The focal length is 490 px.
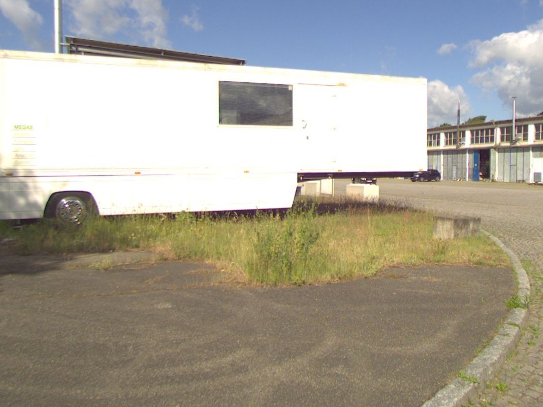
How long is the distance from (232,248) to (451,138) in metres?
65.7

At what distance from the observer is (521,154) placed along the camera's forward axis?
5673cm

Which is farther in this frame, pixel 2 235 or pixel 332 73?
pixel 332 73

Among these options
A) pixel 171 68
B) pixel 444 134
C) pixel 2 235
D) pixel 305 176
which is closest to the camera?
pixel 2 235

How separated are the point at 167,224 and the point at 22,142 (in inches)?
130

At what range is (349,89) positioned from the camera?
1225 centimetres

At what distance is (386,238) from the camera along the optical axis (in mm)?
9346

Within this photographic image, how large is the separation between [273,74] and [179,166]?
3045 mm

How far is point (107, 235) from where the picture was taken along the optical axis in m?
8.91

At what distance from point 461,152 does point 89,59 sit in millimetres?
62898

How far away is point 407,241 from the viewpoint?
8.37m

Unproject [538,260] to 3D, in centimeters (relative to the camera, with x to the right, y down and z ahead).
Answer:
(460, 94, 834)

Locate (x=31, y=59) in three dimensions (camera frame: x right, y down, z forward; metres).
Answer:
(-4.87, -2.82, 9.94)

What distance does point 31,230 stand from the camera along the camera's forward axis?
9934mm

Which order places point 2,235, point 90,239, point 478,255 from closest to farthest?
point 478,255 < point 90,239 < point 2,235

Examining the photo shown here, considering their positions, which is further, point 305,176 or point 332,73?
point 305,176

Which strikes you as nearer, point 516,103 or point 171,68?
point 171,68

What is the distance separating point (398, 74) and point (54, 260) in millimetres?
9301

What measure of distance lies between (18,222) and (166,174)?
10.1ft

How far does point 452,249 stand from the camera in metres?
8.24

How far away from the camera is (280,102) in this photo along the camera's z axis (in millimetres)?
14272

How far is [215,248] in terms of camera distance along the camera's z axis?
812cm

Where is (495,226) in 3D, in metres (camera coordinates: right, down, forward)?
(6.05, 0.59, 13.03)
